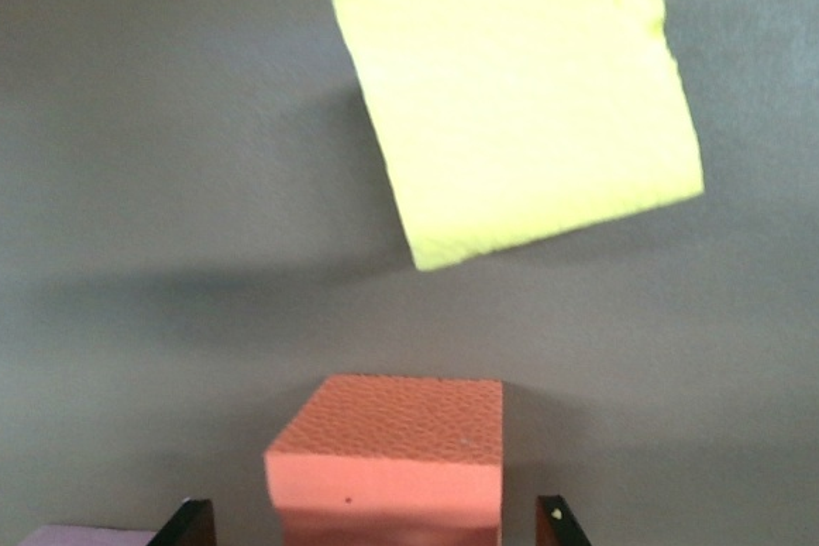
How far would the fingers have to move in a straight line to touch the orange block at pixel (384,473)? Use a full sentence.
The orange block at pixel (384,473) lies roughly 0.040 m from the fingertips.
To get my fingers lined up with the yellow block at pixel (527,105), which way and how far do I move sideways? Use a full sentence.
Laterally, the yellow block at pixel (527,105) lies away from the gripper tips by 0.032 m right.
